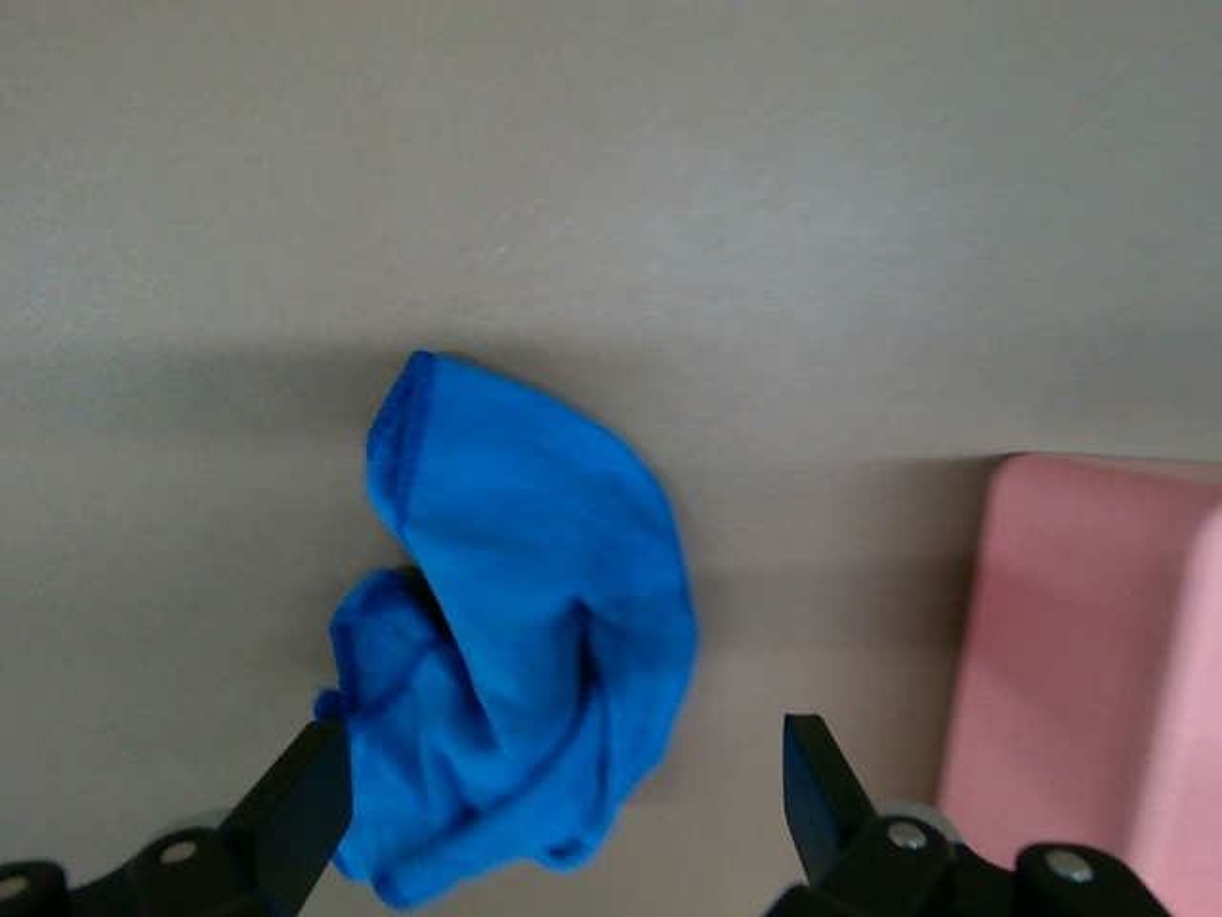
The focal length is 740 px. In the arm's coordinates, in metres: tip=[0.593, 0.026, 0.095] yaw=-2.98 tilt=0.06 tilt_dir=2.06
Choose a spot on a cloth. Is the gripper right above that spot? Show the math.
Cloth: at (506, 715)
Going straight down, the gripper lands at: (574, 618)
Error right in the picture: about -0.021 m
Error up in the picture: about -0.026 m
Picture right, in the arm's axes = (cos(yaw), sin(yaw)) = (cos(-2.98), sin(-2.98)) = (-0.987, -0.161)
Picture up, in the arm's axes = (-sin(yaw), cos(yaw)) = (0.161, -0.987)
Move = error right * picture right + error up * picture up = -0.021 * (-0.987, -0.161) + (-0.026) * (0.161, -0.987) = (0.017, 0.029) m
Target = tip + move = (0.593, 0.026) + (0.017, 0.029) = (0.610, 0.055) m
Distance to move = sqrt(0.017^2 + 0.029^2) = 0.034 m
Lined up (within 0.02 m)? 0.034 >= 0.02, so no
